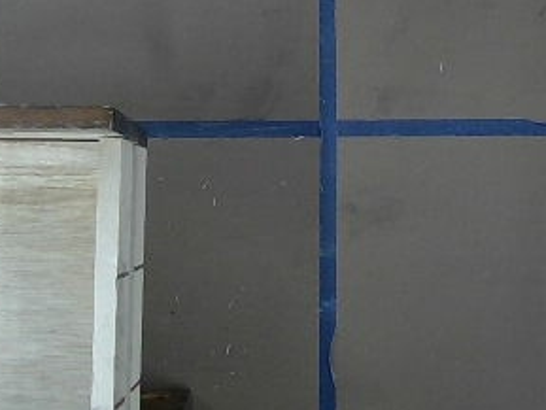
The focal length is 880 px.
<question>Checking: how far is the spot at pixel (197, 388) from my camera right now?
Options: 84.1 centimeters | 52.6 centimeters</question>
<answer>52.6 centimeters</answer>
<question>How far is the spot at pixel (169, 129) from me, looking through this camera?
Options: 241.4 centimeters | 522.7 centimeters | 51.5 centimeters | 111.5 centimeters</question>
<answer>51.5 centimeters</answer>
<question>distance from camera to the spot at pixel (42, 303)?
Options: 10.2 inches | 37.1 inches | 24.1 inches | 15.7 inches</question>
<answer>15.7 inches</answer>
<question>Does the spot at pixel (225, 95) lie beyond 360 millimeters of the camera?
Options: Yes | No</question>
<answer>Yes</answer>
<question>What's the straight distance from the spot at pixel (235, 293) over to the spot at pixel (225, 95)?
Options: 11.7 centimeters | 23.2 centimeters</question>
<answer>11.7 centimeters</answer>
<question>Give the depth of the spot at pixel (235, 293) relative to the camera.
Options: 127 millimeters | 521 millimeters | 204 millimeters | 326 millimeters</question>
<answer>521 millimeters</answer>
